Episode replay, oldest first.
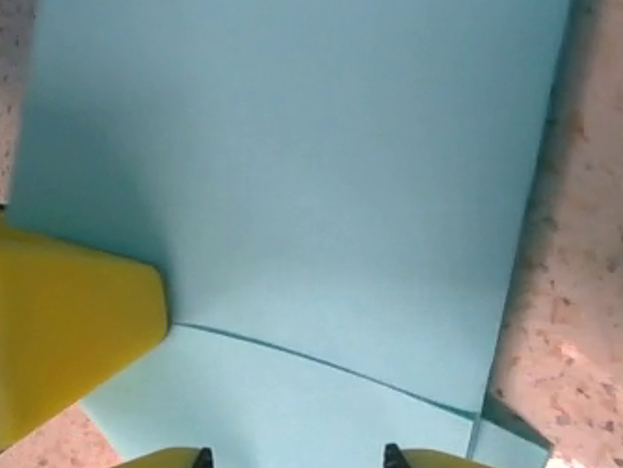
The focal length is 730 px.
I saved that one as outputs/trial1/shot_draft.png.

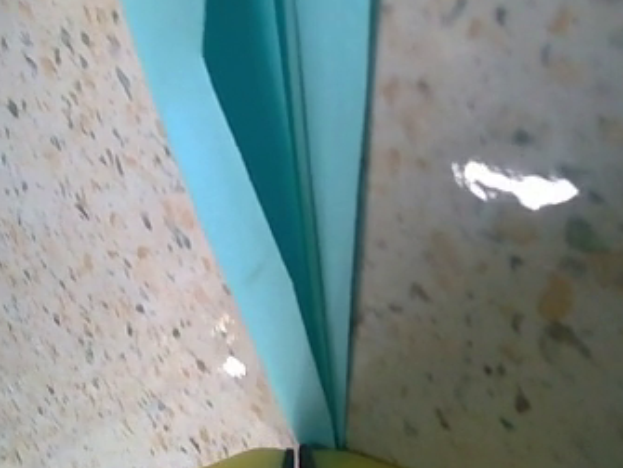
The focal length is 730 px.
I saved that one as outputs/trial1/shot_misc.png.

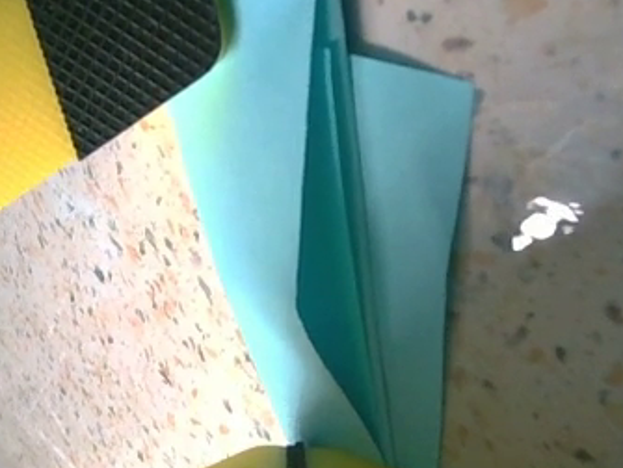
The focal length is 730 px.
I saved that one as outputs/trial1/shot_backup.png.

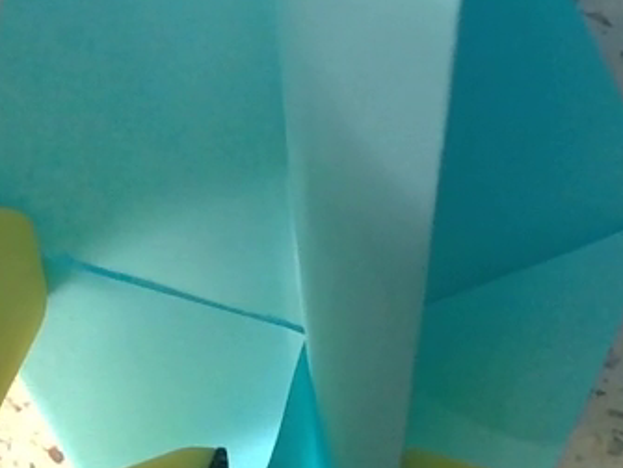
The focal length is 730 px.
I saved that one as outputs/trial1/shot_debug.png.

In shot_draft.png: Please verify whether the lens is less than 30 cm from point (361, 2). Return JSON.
{"answer": true}

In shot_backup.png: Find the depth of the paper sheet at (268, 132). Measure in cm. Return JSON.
{"answer_cm": 7.7}

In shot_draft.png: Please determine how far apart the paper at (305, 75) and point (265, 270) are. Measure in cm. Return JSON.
{"answer_cm": 3.8}

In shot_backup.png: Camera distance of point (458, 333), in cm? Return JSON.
{"answer_cm": 6.8}

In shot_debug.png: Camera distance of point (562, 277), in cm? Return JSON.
{"answer_cm": 9.4}

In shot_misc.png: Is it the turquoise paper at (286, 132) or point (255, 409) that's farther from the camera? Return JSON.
{"answer": "point (255, 409)"}

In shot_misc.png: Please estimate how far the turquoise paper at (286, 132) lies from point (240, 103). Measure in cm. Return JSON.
{"answer_cm": 0.7}

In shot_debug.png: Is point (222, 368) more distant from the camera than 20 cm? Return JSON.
{"answer": false}

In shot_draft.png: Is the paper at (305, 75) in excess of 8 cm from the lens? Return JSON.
{"answer": true}

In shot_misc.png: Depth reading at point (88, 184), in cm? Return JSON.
{"answer_cm": 11.7}

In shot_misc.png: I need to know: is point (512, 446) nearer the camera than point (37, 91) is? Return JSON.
{"answer": true}

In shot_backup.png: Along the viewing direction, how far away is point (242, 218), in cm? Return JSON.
{"answer_cm": 8.6}

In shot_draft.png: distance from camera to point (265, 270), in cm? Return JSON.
{"answer_cm": 14.1}

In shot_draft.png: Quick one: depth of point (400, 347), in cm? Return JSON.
{"answer_cm": 13.1}

